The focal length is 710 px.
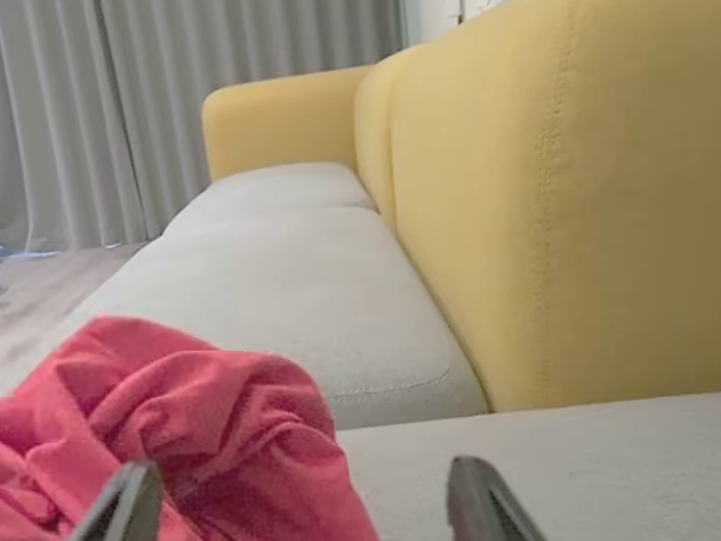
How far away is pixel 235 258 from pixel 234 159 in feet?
5.768

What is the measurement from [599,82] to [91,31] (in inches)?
136.38

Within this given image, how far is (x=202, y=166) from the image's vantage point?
3.698 metres

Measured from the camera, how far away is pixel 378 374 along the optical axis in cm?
70.0

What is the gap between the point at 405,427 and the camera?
0.495 meters

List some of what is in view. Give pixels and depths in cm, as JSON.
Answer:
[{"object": "garment", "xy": [176, 434], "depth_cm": 25.9}, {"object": "yellow backrest", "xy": [635, 162], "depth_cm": 57.2}]

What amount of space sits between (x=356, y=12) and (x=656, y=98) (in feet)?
10.637

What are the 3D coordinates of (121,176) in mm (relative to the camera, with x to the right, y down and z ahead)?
(-1229, -481, 3674)

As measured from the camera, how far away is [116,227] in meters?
3.715

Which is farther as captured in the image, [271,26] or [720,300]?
[271,26]

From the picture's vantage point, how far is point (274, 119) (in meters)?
2.778

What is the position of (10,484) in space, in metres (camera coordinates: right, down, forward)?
(-0.116, 0.071, 0.222)

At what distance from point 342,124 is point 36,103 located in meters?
1.787

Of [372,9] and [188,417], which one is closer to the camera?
[188,417]

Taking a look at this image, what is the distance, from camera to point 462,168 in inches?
31.06

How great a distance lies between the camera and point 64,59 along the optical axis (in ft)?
11.618

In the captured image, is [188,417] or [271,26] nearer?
[188,417]

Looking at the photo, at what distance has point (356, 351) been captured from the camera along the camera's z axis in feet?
2.399
